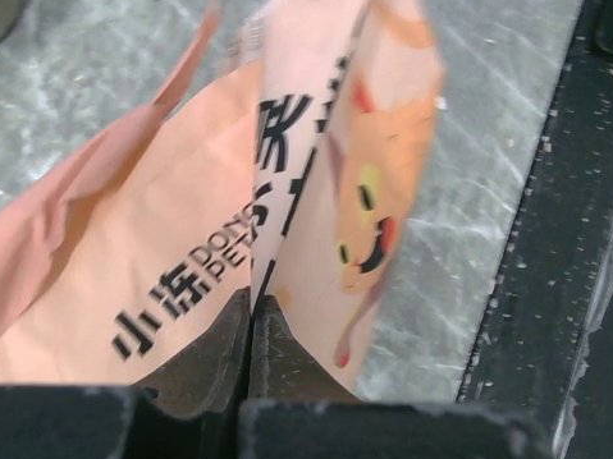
How far does the surface at (228,169) lie from the point of view of this shot?
=> Its depth is about 17.6 centimetres.
How far does the surface at (535,441) lie from the point of view of this shot?
=> The depth is 3.4 centimetres.
depth from camera for the surface at (447,12)
=> 36.6 centimetres.
What's the range from the camera to the surface at (207,184)?
=> Depth: 17.5 centimetres.
Is it the surface at (489,105) or the surface at (356,214) that's closer to the camera?
=> Should be the surface at (356,214).
